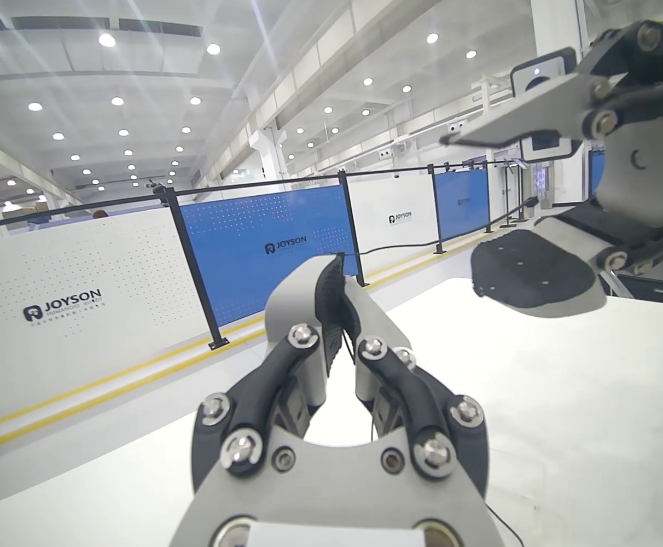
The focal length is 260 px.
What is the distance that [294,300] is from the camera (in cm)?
10.2

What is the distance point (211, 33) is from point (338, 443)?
5.242 m

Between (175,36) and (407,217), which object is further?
(175,36)

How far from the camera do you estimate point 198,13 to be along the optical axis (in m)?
3.257

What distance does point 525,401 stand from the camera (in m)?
0.293

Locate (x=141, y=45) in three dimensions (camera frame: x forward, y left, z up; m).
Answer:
(3.441, 2.659, 3.182)

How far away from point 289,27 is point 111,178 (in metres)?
5.449

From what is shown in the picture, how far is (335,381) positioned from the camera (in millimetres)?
401

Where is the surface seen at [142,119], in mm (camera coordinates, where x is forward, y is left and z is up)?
(4781, 3564, 2896)

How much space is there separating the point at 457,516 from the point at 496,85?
594.5 centimetres

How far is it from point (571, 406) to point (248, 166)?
705.5 centimetres

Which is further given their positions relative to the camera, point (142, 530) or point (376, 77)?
point (376, 77)

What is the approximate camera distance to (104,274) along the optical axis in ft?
5.187

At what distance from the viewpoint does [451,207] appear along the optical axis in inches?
132.66

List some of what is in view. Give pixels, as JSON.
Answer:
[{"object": "tie", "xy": [341, 264]}]

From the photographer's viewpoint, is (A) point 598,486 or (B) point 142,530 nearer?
(A) point 598,486

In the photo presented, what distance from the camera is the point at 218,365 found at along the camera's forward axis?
171.3 cm

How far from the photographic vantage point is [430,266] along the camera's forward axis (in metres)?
2.936
